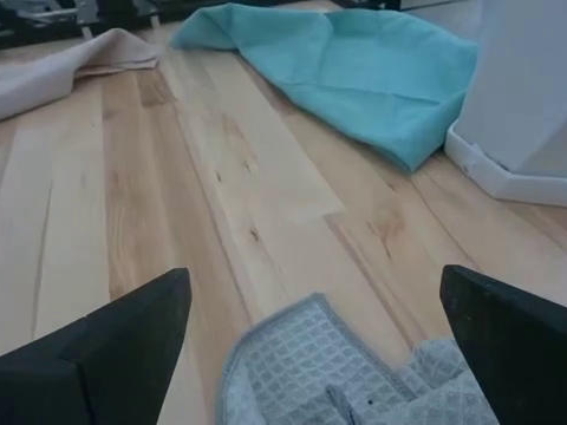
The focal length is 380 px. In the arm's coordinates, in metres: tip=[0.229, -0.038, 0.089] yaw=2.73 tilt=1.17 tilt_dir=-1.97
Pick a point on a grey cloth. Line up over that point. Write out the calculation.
Grey cloth: pixel (313, 366)
Going straight down, the gripper lands at: (305, 405)
Error right in the picture ≈ 0.005 m
Error up in the picture ≈ 0.019 m
Picture right, in the arm's axes = (cos(yaw), sin(yaw)) = (cos(2.73), sin(2.73)) = (-0.916, 0.400)
Picture up, in the arm's axes = (-sin(yaw), cos(yaw)) = (-0.400, -0.916)
Move = error right · picture right + error up · picture up = 0.005 · (-0.916, 0.400) + 0.019 · (-0.400, -0.916) = (-0.012, -0.015) m
New position = tip + move = (0.229, -0.038) + (-0.012, -0.015) = (0.217, -0.053) m
Length of the move = √((-0.012)² + (-0.015)²) = 0.019 m
Lined up to begin with (within 0.02 m)? 0.019 < 0.02, so yes
